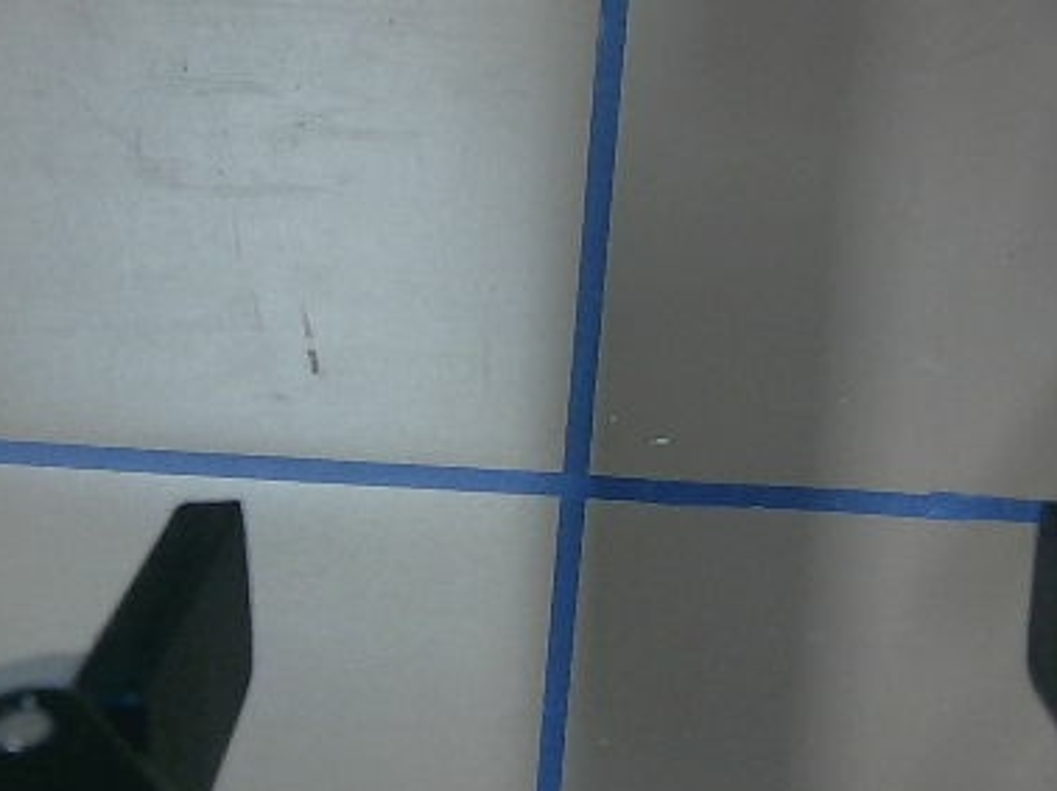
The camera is 18 inches above the table.
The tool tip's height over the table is 12 inches.
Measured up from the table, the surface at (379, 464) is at 0 inches.
